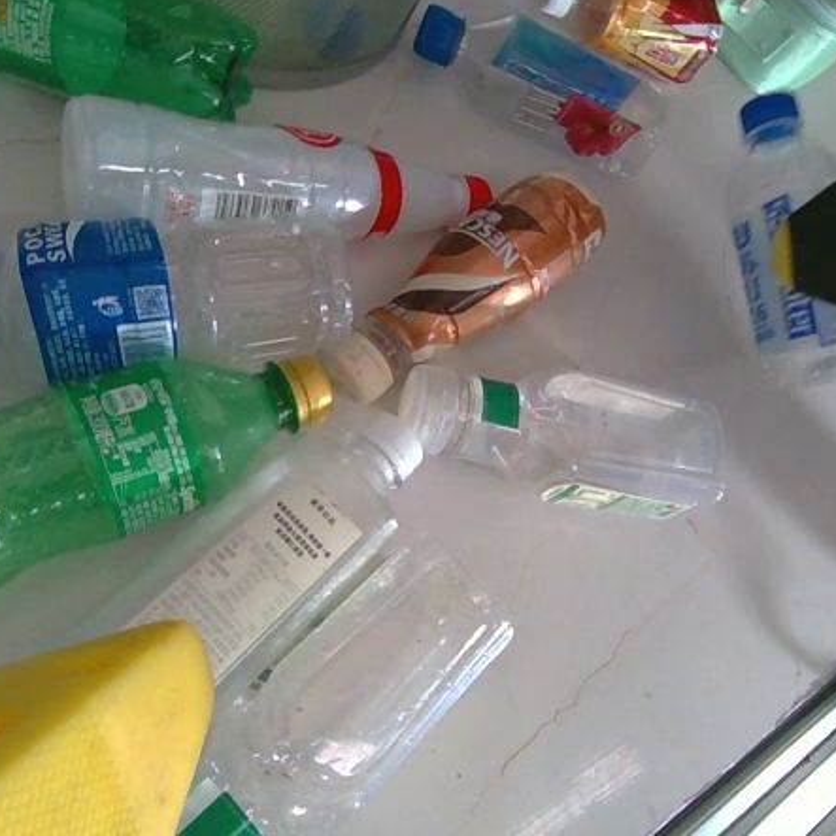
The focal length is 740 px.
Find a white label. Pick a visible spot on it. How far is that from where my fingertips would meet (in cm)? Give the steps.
Where the fingertips would meet: pixel (532, 658), depth ≈ 9.4 cm
White label: pixel (244, 585), depth ≈ 25.5 cm
Ahead = object depth - fingertip depth = 25.5 - 9.4 = 16.1 cm
Right of the fingertips ≈ -9.7 cm
Down from the fingertips ≈ 3.5 cm
Straight-line distance = √(ahead² + right² + down²) = √(16.1² + (-9.7)² + 3.5²) = 19.1 cm
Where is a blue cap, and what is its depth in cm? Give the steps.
Position in the image: (440, 33)
Edge pixels: (430, 61), (450, 10)
Size in pixels = √((450 - 430)² + (61 - 10)²) = 55 px
Physical size ≈ 3.1 cm
Depth = focal length × physical size / size in pixels = 740 × 3.1 / 55 = 41.7 cm
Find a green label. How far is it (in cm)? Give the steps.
Position in the image: (148, 453)
Edge pixels: (111, 373), (171, 518)
Size in pixels = √((171 - 111)² + (518 - 373)²) = 157 px
Physical size ≈ 5.6 cm
Depth = focal length × physical size / size in pixels = 740 × 5.6 / 157 = 26.4 cm
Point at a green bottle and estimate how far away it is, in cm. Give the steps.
Position in the image: (97, 459)
Edge pixels: (92, 381), (132, 532)
Size in pixels = √((132 - 92)² + (532 - 381)²) = 156 px
Physical size ≈ 5.5 cm
Depth = focal length × physical size / size in pixels = 740 × 5.5 / 156 = 26.1 cm
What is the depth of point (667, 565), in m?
0.408
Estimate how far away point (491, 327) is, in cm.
37.4
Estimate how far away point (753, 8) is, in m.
0.574
